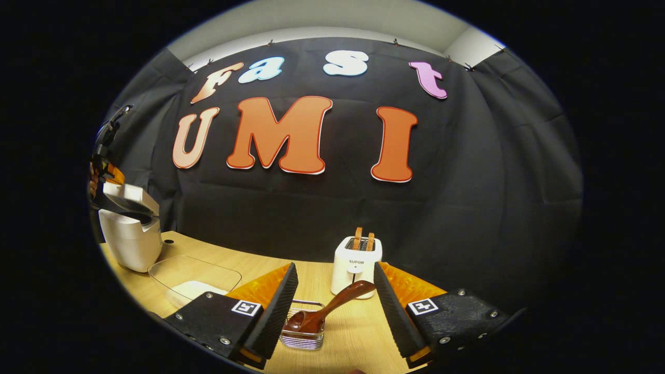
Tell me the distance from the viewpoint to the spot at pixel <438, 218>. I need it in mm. about 575 mm
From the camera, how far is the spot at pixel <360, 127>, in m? about 0.566 m
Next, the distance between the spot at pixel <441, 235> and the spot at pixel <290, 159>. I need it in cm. about 69.0 cm
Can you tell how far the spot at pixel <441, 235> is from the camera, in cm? about 56.9 cm
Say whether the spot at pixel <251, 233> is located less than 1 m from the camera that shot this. yep
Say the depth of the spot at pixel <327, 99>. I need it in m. about 0.552 m
